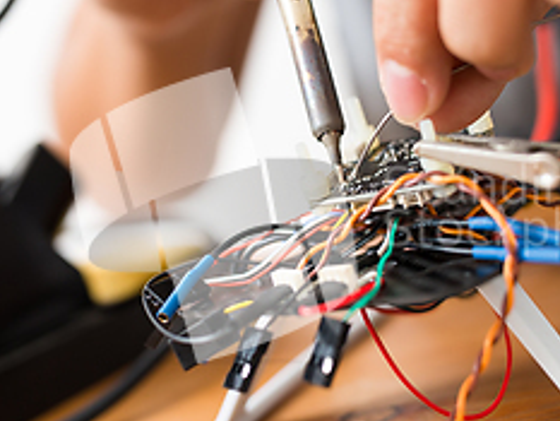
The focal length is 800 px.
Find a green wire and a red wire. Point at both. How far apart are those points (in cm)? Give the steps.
Green wire: pixel (378, 275), depth: about 23.8 cm
Red wire: pixel (424, 395), depth: about 30.4 cm
Gap in the image plane: about 5.7 cm
Depth gap = 30.4 - 23.8 = 6.6 cm
Total distance = sqrt(gap in the image plane^2 + depth gap^2) = sqrt(5.7^2 + 6.6^2) = 8.7 cm
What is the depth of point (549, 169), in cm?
20.9
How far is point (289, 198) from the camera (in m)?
0.304
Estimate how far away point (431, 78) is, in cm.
26.2
